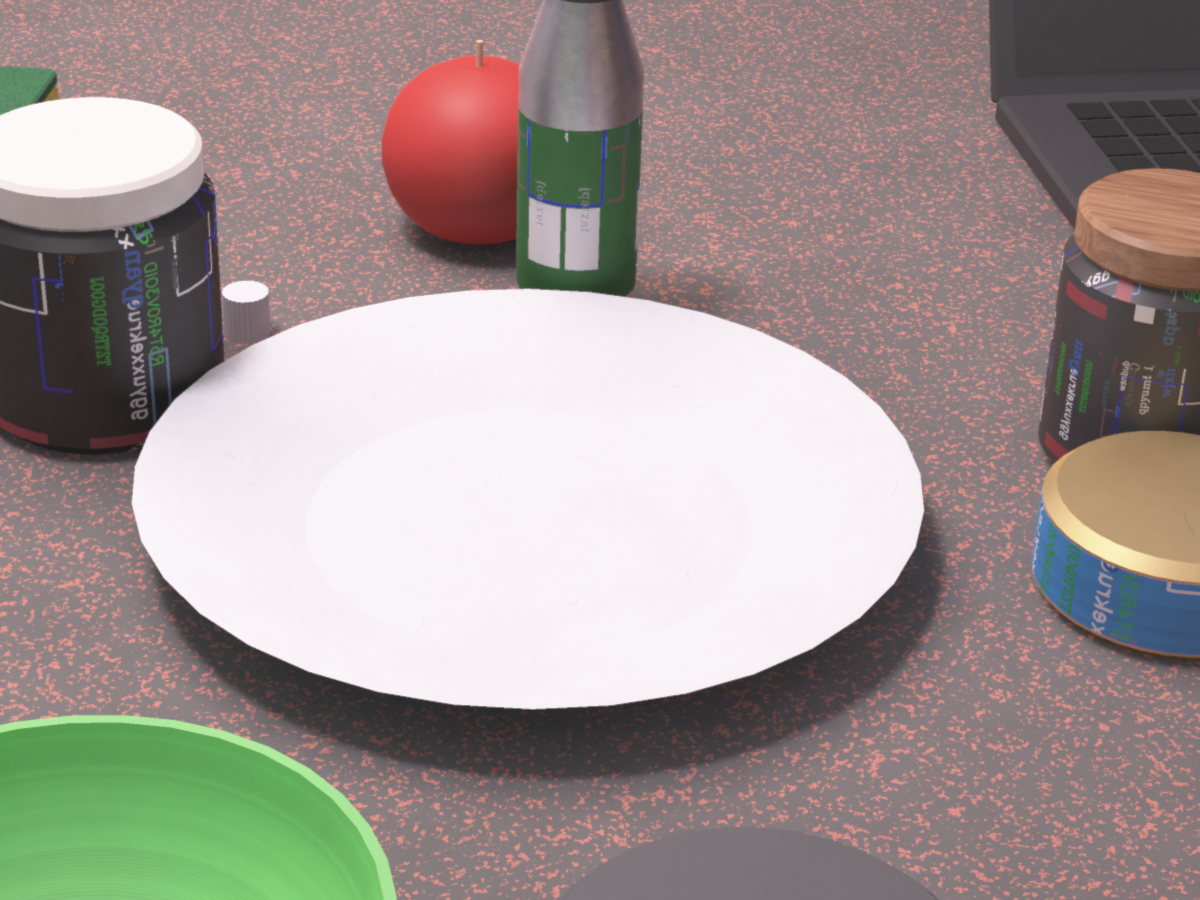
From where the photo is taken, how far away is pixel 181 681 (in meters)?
0.723

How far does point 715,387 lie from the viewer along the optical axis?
0.855m

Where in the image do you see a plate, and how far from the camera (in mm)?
[527, 498], 807 mm

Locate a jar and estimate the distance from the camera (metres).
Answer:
(103, 271), 0.789 metres

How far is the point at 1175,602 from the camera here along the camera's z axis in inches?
28.80

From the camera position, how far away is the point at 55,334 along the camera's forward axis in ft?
2.624

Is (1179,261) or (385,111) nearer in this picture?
(1179,261)

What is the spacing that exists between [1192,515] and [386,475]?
25.9 cm

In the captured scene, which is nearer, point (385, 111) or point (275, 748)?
point (275, 748)

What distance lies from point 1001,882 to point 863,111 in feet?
1.683

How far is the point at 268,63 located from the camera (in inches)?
44.26

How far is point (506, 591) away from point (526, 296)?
161 mm

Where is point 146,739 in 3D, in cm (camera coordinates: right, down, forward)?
(-11.5, 7.4, 62.8)

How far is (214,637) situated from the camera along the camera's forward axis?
2.436 ft

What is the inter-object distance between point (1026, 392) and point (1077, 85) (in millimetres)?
255

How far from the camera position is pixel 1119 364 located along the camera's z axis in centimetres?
79.5

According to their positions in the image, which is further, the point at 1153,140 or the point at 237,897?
the point at 1153,140

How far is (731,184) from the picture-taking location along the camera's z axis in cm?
102.7

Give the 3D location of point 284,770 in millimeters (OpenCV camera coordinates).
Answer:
(-78, 80, 615)
